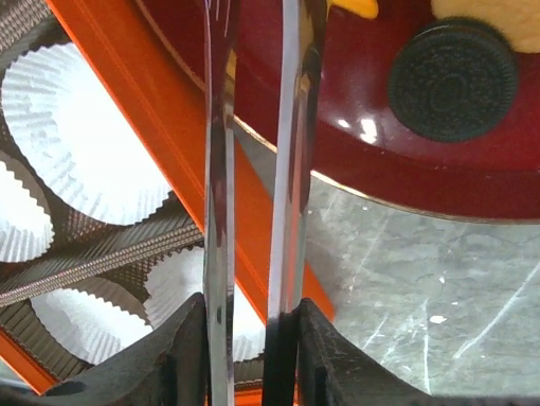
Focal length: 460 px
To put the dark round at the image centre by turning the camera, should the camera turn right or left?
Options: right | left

right

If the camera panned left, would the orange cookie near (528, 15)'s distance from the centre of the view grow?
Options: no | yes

yes

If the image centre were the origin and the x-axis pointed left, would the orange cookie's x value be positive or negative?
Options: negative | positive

negative

